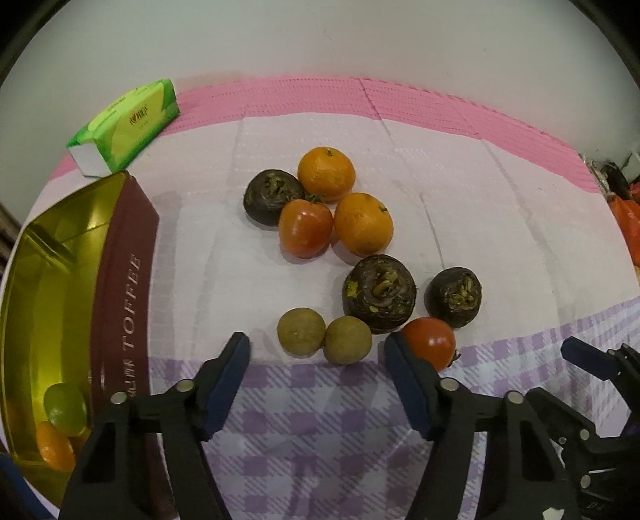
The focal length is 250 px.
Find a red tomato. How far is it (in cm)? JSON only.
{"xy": [305, 224], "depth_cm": 13.1}
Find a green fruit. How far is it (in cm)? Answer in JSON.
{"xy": [347, 340], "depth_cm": 10.9}
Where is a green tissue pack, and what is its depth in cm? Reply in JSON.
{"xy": [147, 113], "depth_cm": 19.0}
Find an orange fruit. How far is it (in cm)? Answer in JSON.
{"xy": [325, 172], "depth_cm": 14.8}
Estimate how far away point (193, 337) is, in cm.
12.5
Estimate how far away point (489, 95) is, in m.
0.285
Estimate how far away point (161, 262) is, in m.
0.147
